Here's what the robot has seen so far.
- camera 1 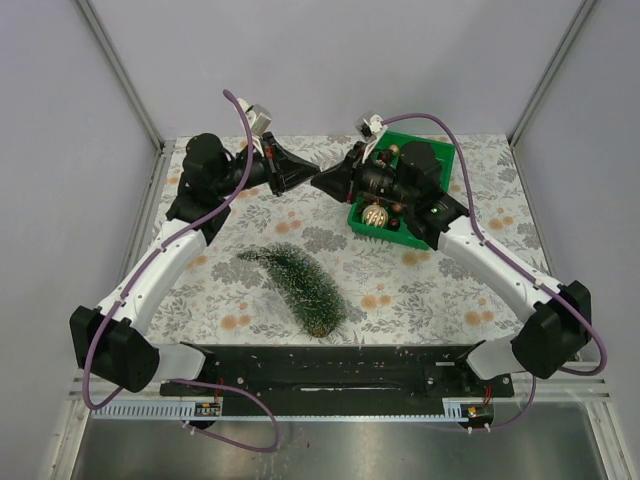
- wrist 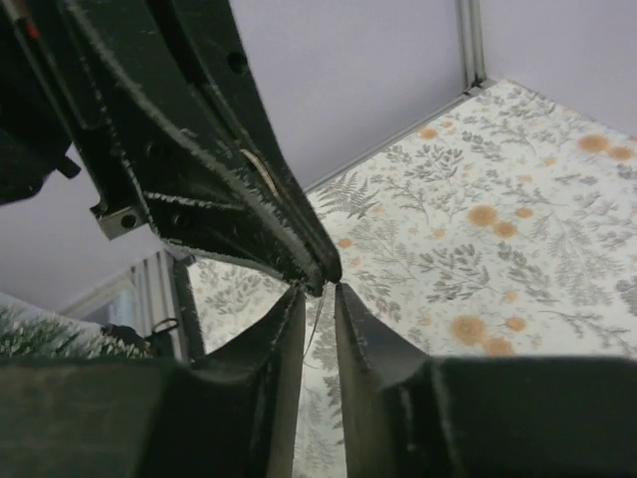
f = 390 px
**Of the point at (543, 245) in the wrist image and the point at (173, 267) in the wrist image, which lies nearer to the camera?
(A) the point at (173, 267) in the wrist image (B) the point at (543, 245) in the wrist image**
B

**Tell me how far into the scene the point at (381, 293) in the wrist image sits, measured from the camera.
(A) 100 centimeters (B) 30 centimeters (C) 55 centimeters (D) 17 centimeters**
C

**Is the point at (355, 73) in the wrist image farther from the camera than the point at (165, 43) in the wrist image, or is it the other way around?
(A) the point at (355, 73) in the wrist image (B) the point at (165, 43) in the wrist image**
A

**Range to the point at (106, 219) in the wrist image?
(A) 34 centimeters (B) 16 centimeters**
B

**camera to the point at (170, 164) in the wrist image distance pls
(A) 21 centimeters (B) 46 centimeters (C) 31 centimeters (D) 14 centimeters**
D

